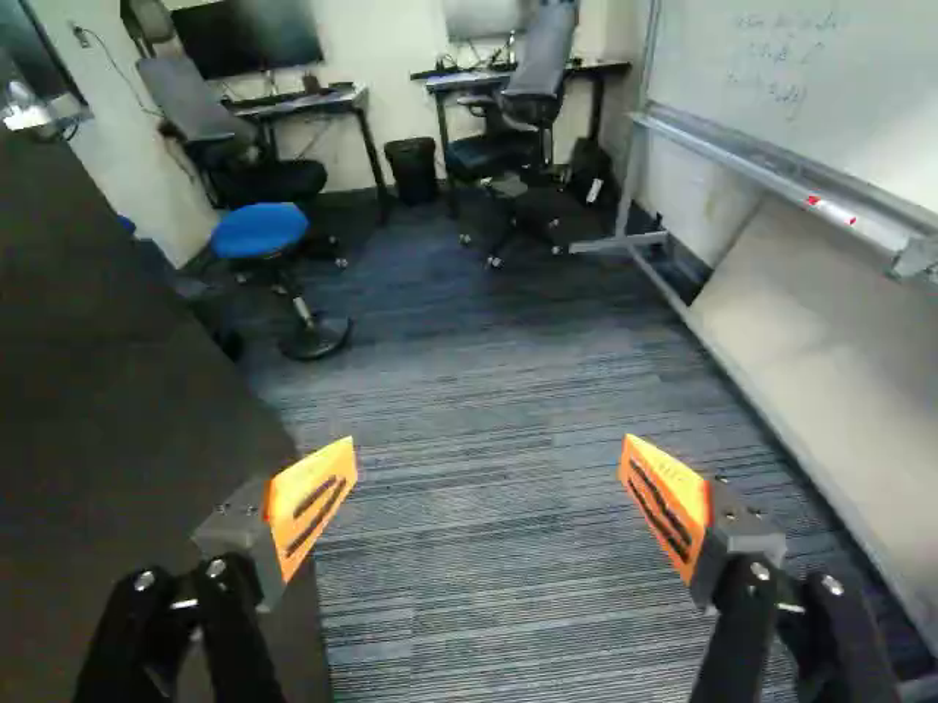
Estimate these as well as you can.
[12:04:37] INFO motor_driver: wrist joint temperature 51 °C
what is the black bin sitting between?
the two desks
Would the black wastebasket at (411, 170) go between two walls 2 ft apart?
yes
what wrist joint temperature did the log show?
the log showed a wrist joint temperature of 51 °C.
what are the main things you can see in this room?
desks, monitors, office chairs, a stool, a bin, a whiteboard
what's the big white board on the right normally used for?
it's used for writing or drawing things with dry-erase markers.
